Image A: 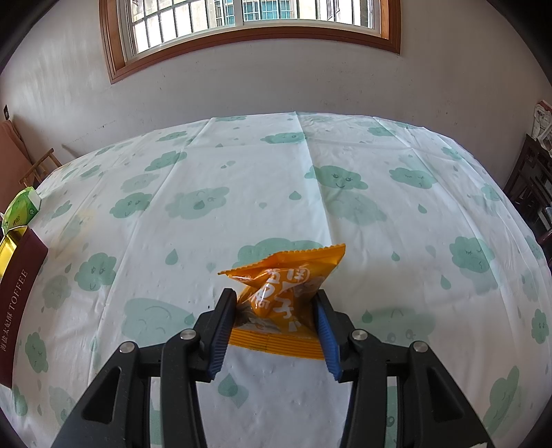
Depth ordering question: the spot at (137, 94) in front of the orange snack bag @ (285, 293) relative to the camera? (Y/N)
N
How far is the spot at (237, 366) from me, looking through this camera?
Approx. 103 mm
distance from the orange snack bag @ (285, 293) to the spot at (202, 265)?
Approx. 77 mm
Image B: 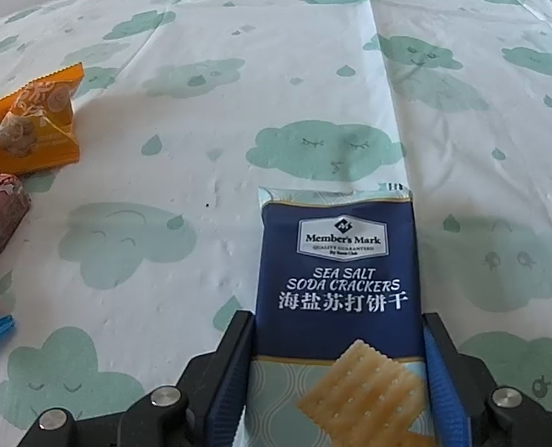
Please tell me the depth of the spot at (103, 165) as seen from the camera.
Approx. 191 mm
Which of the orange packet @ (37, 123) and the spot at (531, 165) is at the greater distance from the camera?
The orange packet @ (37, 123)
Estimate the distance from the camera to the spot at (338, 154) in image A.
Approx. 244 mm
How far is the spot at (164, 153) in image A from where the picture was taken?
Approx. 290 mm
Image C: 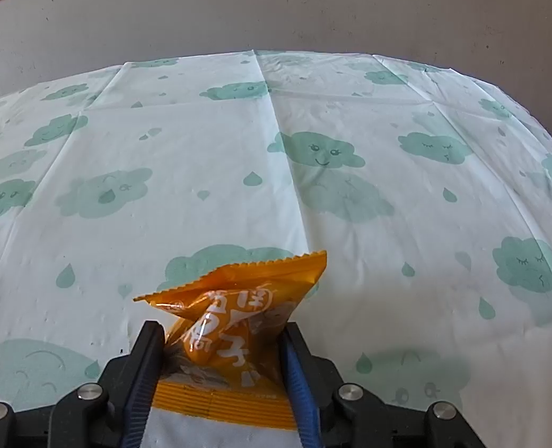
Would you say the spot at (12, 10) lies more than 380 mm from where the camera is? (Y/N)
Y
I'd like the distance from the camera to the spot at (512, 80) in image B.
Approx. 212 mm
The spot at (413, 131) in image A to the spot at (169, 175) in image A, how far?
Approx. 454 mm
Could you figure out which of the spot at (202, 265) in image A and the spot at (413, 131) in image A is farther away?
The spot at (413, 131) in image A
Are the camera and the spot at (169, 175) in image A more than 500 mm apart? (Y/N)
N
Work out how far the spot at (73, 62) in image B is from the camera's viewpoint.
Approx. 281 mm
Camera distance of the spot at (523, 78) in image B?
Approx. 214 mm
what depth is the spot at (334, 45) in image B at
Approx. 248 mm
